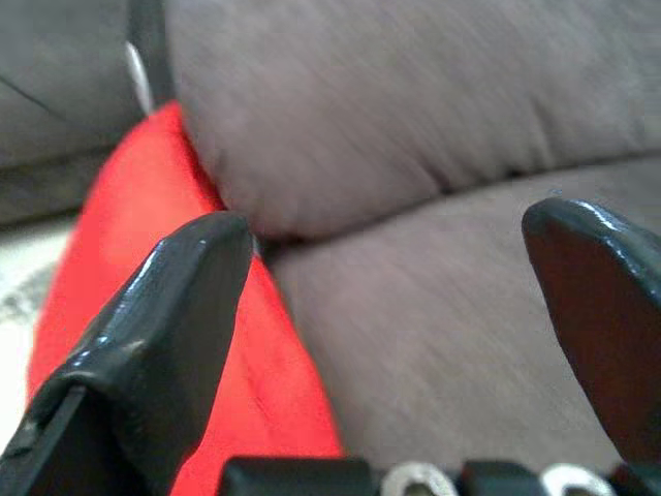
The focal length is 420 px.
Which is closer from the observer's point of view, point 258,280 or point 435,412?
point 435,412

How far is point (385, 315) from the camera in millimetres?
233

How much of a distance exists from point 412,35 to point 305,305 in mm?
199

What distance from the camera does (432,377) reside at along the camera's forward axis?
0.662 feet

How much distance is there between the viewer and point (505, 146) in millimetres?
309

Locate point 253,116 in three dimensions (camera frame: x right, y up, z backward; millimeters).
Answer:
(-47, 78, -262)

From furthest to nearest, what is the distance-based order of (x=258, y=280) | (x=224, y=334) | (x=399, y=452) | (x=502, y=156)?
1. (x=502, y=156)
2. (x=258, y=280)
3. (x=399, y=452)
4. (x=224, y=334)

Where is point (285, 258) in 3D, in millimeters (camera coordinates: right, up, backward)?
(-29, -12, -284)

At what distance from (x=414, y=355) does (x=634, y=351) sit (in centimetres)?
14.9

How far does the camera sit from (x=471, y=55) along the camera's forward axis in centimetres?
30.0

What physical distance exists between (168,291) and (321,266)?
8.26 inches

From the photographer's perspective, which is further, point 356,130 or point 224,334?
point 356,130

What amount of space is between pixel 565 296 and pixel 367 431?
0.129 meters

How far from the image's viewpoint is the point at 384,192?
286 millimetres

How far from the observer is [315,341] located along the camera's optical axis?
228 millimetres

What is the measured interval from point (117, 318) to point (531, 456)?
0.176 m

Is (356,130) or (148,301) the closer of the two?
(148,301)

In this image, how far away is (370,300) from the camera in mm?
244

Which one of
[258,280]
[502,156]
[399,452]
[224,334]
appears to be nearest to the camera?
[224,334]

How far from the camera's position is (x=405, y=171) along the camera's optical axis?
287mm

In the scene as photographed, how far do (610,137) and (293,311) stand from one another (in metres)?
0.295

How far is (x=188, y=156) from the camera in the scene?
1.092ft

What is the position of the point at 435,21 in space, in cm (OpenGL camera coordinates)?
(7.6, 15.7, -29.9)
